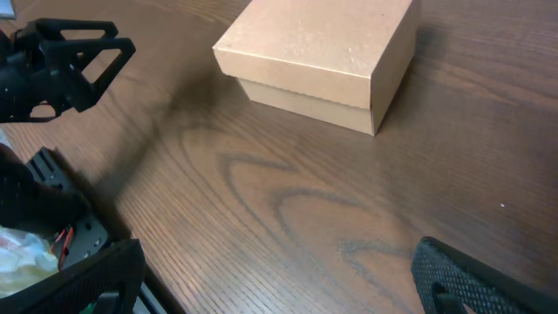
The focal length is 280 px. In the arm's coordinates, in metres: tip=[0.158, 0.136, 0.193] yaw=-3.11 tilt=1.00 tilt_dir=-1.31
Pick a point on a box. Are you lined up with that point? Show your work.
Box: at (316, 53)
Going straight down, the gripper lands at: (350, 300)
Offset right in the image: about 0.006 m, after correcting for the viewing angle (in raw pixels, the point is left of the landing spot)
Offset up in the image: about 0.211 m
Image right, in the arm's axes = (cos(yaw), sin(yaw)) = (cos(-3.11), sin(-3.11)) = (-1.000, -0.032)
Image up, in the arm's axes = (-sin(yaw), cos(yaw)) = (0.032, -1.000)
Move = offset right * image right + offset up * image up = 0.006 * (-1.000, -0.032) + 0.211 * (0.032, -1.000) = (0.001, -0.211) m
New position = tip + move = (0.158, 0.136) + (0.001, -0.211) = (0.159, -0.075) m
Distance to move = sqrt(0.001^2 + (-0.211)^2) = 0.211 m
Lined up (within 0.02 m)? 0.211 >= 0.02, so no
